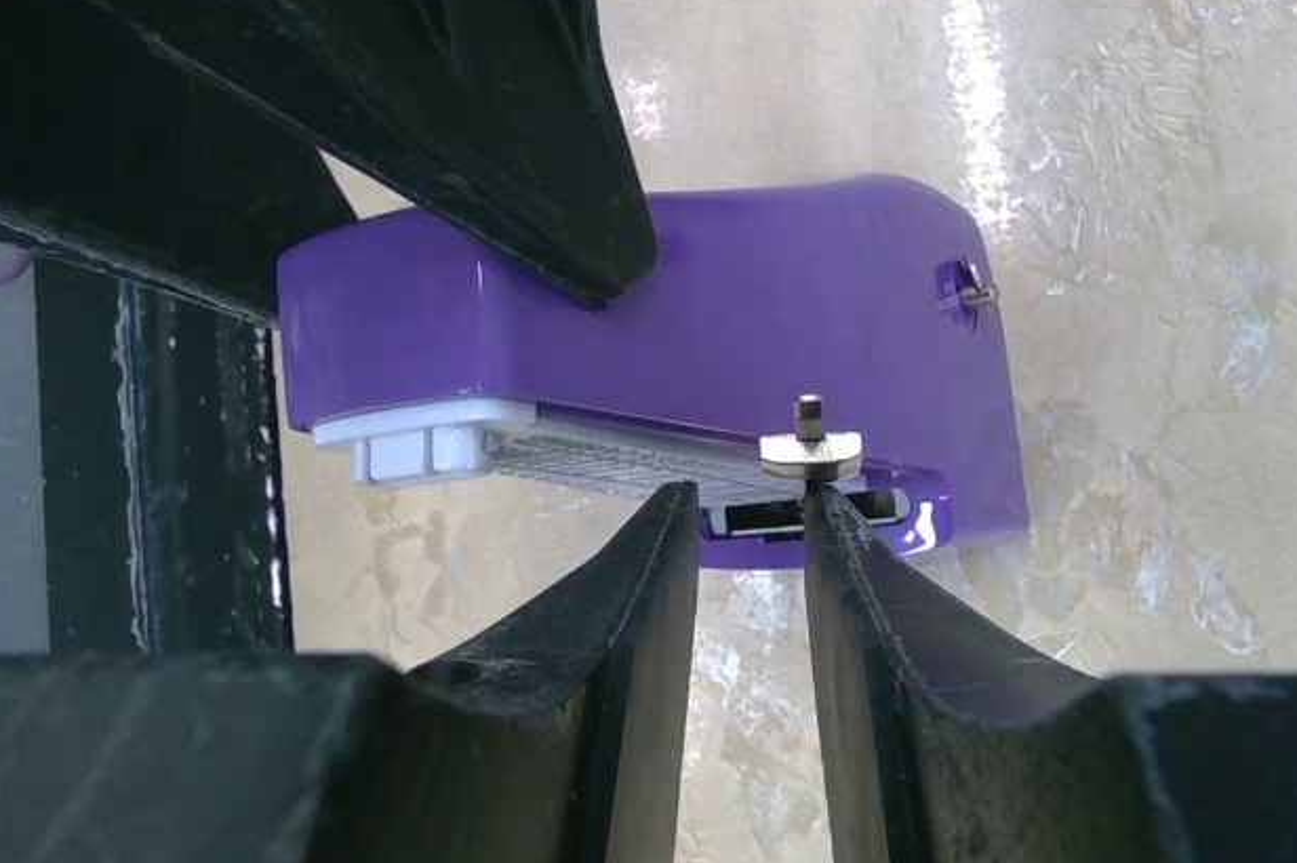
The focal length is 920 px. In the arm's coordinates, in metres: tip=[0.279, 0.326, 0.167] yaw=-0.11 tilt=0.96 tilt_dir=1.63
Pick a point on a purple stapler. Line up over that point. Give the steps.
Purple stapler: at (813, 293)
Going straight down, the gripper lands at: (859, 529)
Gap right in the picture ≈ 0.010 m (as if seen from straight overhead; perspective puts the point's pixel left of the landing spot)
Gap up in the picture ≈ 0.045 m
Picture right, in the arm's axes = (cos(yaw), sin(yaw)) = (cos(-0.11), sin(-0.11)) = (0.994, -0.110)
Picture up, in the arm's axes = (-sin(yaw), cos(yaw)) = (0.110, 0.994)
Move = gap right × picture right + gap up × picture up = 0.010 × (0.994, -0.110) + 0.045 × (0.110, 0.994) = (0.015, 0.044) m
Target = tip + move = (0.279, 0.326) + (0.015, 0.044) = (0.294, 0.370) m
Distance to move = √(0.015² + 0.044²) = 0.046 m
Lined up to begin with (within 0.02 m)? 0.046 ≥ 0.02, so no
